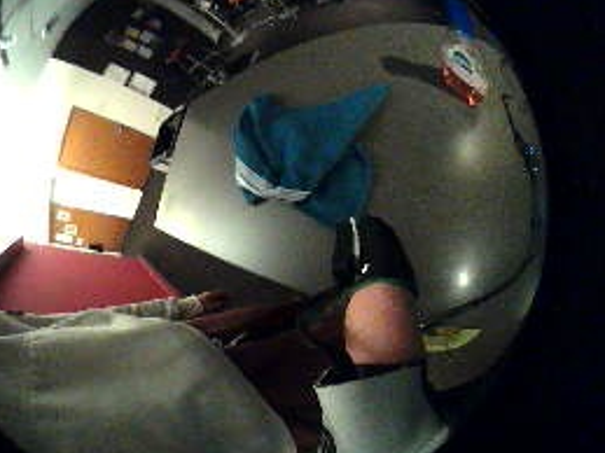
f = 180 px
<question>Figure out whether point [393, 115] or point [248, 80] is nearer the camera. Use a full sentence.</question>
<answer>In this photo, of point [248, 80] and point [393, 115], the one closer to the camera is point [393, 115].</answer>
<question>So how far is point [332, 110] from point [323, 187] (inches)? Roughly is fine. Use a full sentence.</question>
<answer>A straight line from point [332, 110] to point [323, 187] would be 6 inches long.</answer>
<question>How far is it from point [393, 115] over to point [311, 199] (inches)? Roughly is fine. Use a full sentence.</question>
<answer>The actual distance between point [393, 115] and point [311, 199] is close to 9 inches.</answer>
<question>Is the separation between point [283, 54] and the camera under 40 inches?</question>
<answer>Yep.</answer>
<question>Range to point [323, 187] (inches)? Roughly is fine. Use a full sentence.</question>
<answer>In camera coordinates, point [323, 187] has a depth of 13 inches.</answer>
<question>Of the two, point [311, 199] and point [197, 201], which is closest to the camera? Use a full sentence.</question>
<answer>Between point [197, 201] and point [311, 199], the nearer to the camera turns out to be point [311, 199].</answer>
